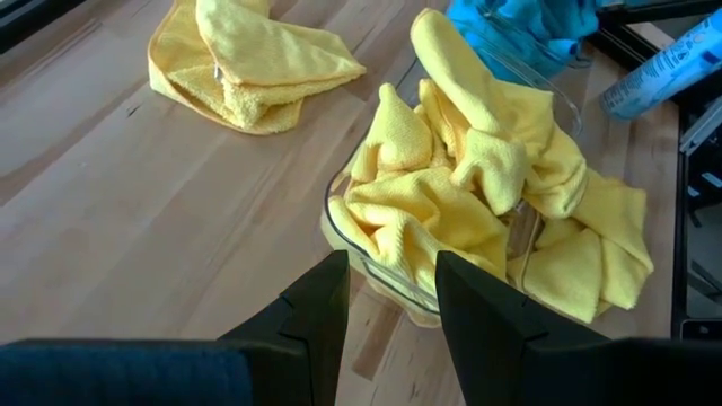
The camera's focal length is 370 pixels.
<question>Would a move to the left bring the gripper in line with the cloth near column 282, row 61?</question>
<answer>Yes</answer>
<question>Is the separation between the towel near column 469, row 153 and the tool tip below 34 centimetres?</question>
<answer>Yes</answer>
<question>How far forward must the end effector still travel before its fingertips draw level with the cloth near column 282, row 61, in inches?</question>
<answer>11.8</answer>
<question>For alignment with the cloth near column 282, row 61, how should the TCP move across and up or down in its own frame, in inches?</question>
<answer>left 3.7, up 2.7</answer>
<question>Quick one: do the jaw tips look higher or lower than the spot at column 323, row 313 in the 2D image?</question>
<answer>Higher</answer>
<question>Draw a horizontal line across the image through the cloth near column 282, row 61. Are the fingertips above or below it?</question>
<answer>Below</answer>
